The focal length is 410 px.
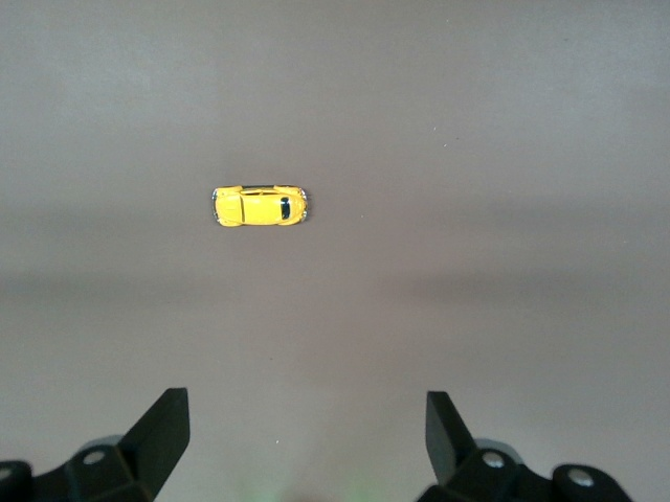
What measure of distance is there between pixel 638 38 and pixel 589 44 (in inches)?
1.98

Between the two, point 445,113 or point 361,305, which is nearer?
point 445,113

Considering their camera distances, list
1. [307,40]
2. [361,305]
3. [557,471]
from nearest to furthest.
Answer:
[557,471] < [307,40] < [361,305]

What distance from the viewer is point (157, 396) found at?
1.886ft

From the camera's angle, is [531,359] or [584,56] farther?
[531,359]

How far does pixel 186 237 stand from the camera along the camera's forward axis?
1.663 ft

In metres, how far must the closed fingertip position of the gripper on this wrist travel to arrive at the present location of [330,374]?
0.410

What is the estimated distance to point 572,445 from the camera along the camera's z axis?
0.581 m

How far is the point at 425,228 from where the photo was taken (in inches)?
19.61

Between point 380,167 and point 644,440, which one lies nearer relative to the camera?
point 380,167

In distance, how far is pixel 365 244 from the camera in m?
0.506

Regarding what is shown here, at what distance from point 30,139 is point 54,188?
6.0cm

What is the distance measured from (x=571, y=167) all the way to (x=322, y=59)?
12.38 inches

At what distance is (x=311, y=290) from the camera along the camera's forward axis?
52.4cm

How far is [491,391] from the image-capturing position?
0.560m

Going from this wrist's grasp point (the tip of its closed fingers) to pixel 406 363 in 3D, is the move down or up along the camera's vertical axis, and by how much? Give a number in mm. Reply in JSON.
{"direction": "down", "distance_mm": 91}

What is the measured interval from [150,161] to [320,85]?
22.1 cm

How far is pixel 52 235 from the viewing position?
508 millimetres

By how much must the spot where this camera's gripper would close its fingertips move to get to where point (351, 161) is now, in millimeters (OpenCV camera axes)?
(27, -167, 314)

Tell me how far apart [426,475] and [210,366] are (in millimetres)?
359

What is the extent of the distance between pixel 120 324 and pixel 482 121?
526mm

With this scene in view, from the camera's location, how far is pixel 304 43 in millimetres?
442

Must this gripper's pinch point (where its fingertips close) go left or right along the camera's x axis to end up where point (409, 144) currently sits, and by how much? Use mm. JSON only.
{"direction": "right", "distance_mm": 95}

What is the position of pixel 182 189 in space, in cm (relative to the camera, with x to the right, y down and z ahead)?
(-18.8, -7.6, 49.0)

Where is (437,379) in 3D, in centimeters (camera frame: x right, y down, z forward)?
(13.7, 17.5, 55.7)

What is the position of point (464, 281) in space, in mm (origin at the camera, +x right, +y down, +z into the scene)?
(161, 37, 516)

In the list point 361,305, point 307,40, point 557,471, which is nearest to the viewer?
point 557,471
